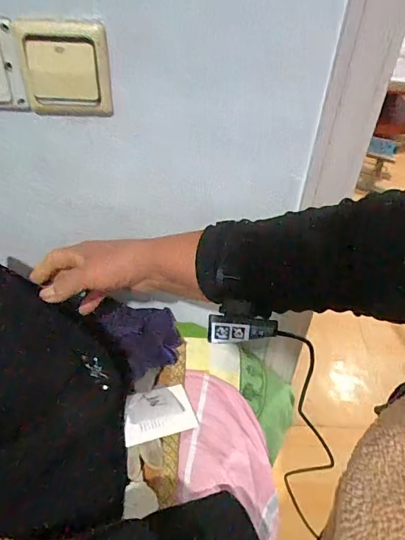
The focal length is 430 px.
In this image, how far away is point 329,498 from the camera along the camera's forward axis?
27.97 inches

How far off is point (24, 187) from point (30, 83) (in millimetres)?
137

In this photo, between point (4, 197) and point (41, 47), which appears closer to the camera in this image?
point (41, 47)

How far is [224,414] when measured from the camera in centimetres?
61.2

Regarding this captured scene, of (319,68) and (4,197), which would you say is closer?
(319,68)

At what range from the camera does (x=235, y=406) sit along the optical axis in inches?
24.71

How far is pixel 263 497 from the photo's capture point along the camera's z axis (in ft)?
2.05

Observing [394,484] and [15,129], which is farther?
[15,129]

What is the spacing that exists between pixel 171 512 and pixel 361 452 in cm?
31.1

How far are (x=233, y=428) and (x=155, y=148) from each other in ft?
1.29

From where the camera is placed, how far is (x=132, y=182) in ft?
1.76

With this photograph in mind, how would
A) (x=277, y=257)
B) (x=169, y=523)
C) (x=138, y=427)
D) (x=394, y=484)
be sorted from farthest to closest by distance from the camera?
1. (x=138, y=427)
2. (x=169, y=523)
3. (x=277, y=257)
4. (x=394, y=484)

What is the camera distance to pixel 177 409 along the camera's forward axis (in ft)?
1.91

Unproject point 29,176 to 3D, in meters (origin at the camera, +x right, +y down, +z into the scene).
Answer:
(-0.215, -0.115, 0.530)

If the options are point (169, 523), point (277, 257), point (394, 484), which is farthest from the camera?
point (169, 523)

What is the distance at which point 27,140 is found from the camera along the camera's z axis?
501mm

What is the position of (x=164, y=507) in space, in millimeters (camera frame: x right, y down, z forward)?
(-43, 272, 489)

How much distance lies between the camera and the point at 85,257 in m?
0.46

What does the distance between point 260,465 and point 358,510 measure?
413 millimetres

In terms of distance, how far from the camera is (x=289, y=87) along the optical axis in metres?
0.45

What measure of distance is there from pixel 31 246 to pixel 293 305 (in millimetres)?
391

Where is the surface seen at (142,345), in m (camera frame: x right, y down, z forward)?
(-0.084, 0.105, 0.597)

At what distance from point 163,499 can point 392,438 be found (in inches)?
13.84
